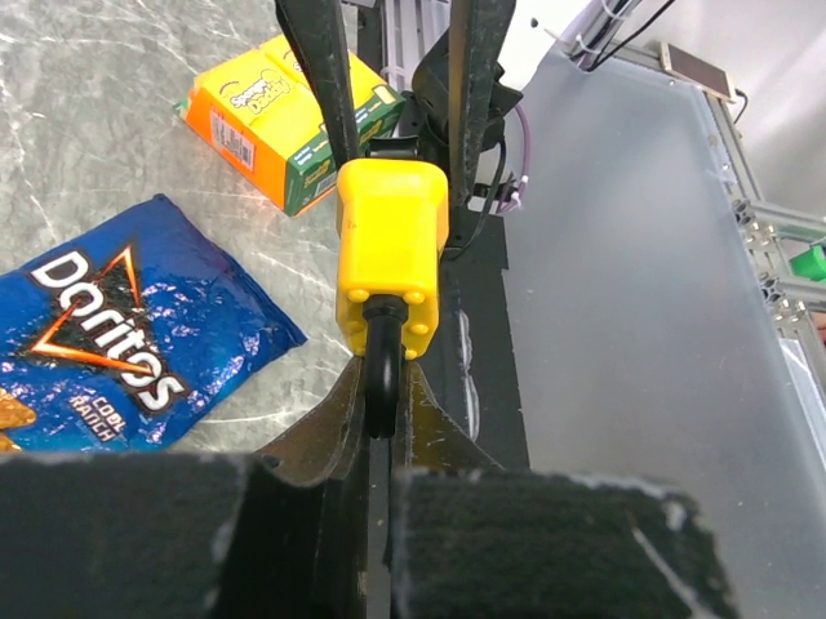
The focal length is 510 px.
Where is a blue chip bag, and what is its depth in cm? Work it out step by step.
Position in the image: (133, 325)
Opposite edges: (72, 242), (177, 439)
Size in pixels = √((177 − 72)² + (439 − 242)²) = 223 px
True size ≈ 16.3 cm
Depth = focal length × true size ÷ size in pixels = 510 × 16.3 ÷ 223 = 37.3 cm
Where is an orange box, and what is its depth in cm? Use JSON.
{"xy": [251, 106], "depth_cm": 42.1}
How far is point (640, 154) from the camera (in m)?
0.69
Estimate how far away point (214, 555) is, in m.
0.03
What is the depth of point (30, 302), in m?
0.33
